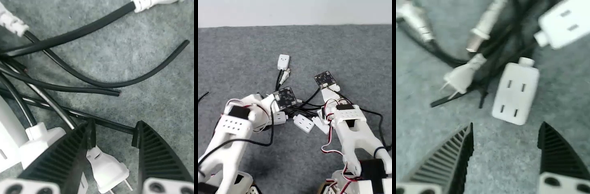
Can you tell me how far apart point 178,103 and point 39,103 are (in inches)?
3.92

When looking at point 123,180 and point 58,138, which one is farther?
point 123,180

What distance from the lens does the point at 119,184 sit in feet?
0.452

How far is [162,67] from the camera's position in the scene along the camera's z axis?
128 millimetres

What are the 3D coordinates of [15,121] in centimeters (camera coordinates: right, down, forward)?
(-5.0, 1.5, 11.8)

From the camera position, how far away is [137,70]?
0.130m

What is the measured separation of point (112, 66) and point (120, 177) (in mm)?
75

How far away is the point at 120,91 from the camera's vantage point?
0.131 meters

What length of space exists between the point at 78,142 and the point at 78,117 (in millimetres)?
29

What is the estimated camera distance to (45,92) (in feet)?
0.407

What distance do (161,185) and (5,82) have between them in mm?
106

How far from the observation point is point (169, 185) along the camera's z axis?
7.3cm

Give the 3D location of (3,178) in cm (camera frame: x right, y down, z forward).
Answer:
(-6.5, 5.7, 13.3)

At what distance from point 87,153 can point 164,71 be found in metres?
0.079

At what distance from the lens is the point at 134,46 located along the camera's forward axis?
12.8 cm

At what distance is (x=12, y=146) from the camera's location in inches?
4.28

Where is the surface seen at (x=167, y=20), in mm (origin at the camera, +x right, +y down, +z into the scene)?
(51, -54, 127)

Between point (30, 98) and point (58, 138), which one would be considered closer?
point (58, 138)

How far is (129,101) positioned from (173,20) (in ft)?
0.217

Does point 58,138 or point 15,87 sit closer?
point 58,138

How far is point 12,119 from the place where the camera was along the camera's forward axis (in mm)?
116
